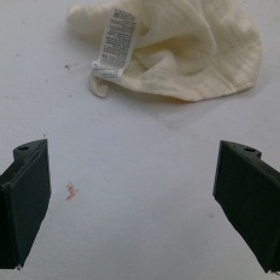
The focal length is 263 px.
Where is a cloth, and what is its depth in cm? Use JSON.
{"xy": [190, 51], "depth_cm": 22.5}
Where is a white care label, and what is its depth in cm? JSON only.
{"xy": [115, 42], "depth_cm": 22.6}
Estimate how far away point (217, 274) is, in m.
0.138
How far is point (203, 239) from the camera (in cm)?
15.0
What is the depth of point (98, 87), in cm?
23.3
